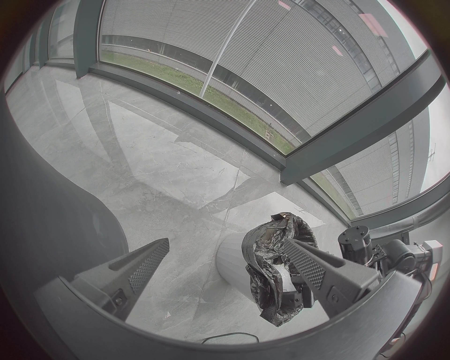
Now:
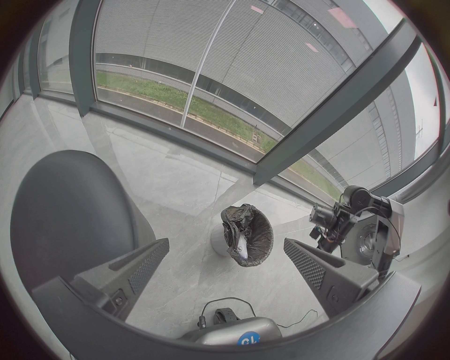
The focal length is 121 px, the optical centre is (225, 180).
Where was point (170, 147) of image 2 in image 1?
[175, 116]
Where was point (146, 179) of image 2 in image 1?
[131, 154]
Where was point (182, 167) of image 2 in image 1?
[188, 144]
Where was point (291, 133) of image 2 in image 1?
[340, 121]
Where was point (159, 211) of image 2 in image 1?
[142, 205]
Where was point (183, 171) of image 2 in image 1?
[189, 150]
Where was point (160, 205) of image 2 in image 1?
[146, 197]
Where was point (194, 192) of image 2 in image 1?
[202, 182]
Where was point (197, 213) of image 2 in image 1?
[202, 216]
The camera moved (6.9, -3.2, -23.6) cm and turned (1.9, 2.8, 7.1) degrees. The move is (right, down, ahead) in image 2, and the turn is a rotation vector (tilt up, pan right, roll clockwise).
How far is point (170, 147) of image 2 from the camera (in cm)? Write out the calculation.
Same point in image 1: (175, 116)
Lens distortion: too large to triangulate
Estimated depth ≈ 72.6 cm
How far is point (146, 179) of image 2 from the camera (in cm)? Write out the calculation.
Same point in image 1: (131, 154)
Lens distortion: too large to triangulate
Estimated depth ≈ 57.3 cm
